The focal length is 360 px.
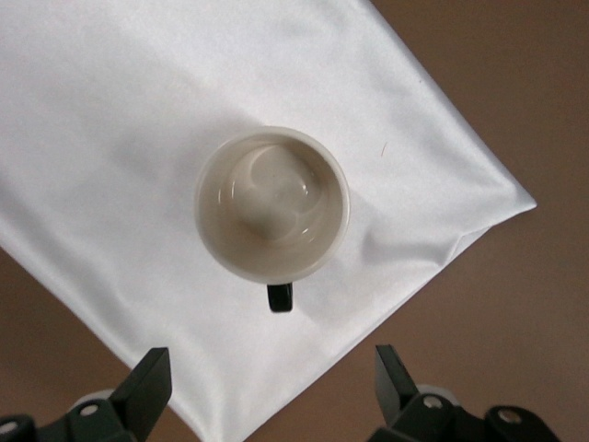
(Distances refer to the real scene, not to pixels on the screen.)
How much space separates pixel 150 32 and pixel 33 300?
245 mm

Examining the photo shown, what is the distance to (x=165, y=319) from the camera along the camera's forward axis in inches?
11.82

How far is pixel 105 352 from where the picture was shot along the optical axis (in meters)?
0.313

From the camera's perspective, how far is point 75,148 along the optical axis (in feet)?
0.922

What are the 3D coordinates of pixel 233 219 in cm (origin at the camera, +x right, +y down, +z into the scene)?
(-5.2, -0.2, 29.2)

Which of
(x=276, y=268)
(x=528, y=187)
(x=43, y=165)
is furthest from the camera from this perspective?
(x=528, y=187)

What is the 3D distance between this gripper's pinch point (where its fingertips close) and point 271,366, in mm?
159

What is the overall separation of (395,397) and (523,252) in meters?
0.255

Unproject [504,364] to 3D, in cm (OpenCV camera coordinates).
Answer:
(19.2, 13.0, 32.5)

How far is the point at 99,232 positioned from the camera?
0.290 meters

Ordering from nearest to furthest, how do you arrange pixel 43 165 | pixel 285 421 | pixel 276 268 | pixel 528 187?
pixel 276 268 → pixel 43 165 → pixel 528 187 → pixel 285 421

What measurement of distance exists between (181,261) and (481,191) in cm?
25.2

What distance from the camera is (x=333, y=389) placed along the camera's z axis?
0.323 meters

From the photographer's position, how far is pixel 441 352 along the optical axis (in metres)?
0.321

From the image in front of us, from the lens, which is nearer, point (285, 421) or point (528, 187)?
point (528, 187)

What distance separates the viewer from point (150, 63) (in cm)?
27.5

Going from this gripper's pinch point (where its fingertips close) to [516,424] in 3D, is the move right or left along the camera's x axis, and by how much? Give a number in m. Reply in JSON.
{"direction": "right", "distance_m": 0.069}

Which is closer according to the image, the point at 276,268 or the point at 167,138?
the point at 276,268

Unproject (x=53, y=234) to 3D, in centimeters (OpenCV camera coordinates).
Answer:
(-19.8, 1.0, 28.8)

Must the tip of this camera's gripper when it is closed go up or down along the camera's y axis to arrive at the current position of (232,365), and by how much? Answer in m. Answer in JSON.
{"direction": "down", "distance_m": 0.063}

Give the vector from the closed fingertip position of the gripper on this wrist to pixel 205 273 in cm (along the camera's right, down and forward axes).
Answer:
(-6.5, -1.7, 13.4)

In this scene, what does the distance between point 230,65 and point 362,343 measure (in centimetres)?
25.9

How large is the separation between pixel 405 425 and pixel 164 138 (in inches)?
10.31

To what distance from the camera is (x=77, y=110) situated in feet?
0.909

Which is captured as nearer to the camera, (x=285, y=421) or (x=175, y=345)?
(x=175, y=345)

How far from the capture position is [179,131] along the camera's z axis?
0.928 ft

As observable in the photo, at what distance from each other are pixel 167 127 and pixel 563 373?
413 mm
